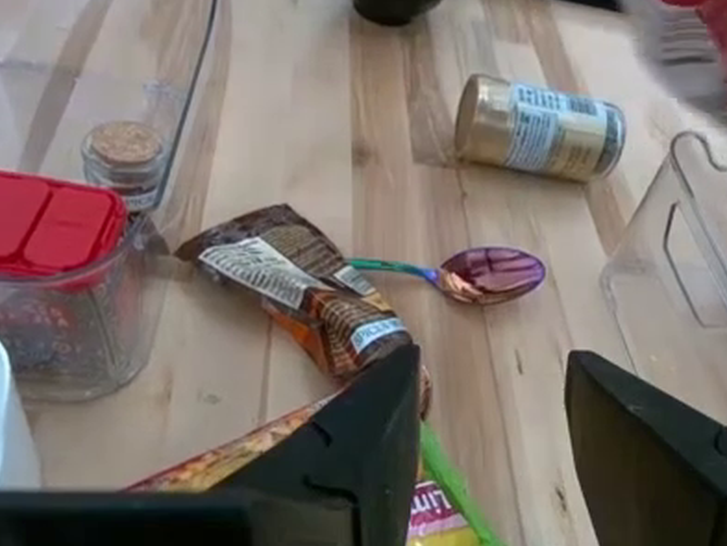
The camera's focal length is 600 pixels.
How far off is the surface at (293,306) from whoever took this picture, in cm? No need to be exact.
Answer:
That's 31 cm.
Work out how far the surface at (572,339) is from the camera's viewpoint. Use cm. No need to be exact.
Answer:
About 35 cm.
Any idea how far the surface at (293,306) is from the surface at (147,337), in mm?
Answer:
It comes to 70 mm.
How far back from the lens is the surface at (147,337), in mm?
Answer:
Around 304 mm.
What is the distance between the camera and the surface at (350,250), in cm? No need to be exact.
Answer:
Looks like 36 cm.
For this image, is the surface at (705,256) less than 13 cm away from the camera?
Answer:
no
